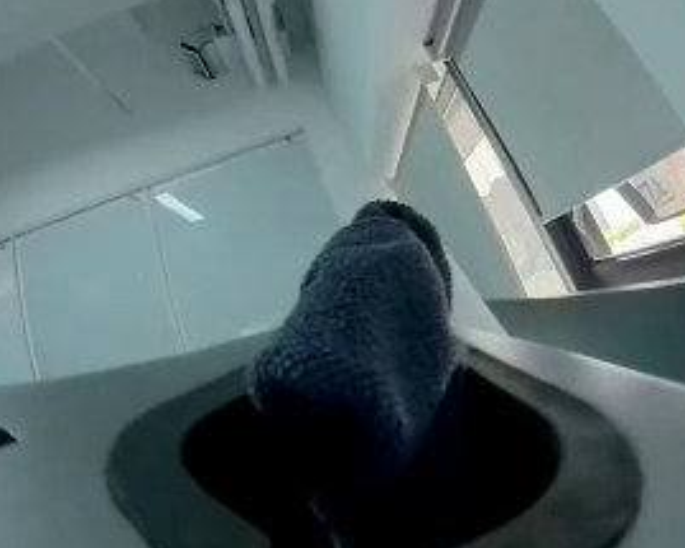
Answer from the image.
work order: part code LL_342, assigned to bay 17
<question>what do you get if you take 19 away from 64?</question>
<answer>64 minus 19 is 45.</answer>
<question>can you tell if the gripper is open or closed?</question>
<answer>not really, its jaws aren't clearly visible here.</answer>
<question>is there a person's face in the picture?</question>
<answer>no, there isn't</answer>
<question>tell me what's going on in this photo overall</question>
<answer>a dark, fuzzy piece of fabric sticks up in the middle of the view, above a dark rounded opening. behind it is a pale room with smooth wall panels, seen at a tilt. on the right, daylight comes in through windows that are partly covered.</answer>
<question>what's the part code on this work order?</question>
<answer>the part code is LL_342.</answer>
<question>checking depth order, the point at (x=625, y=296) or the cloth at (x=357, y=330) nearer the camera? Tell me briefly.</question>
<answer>the cloth at (x=357, y=330)</answer>
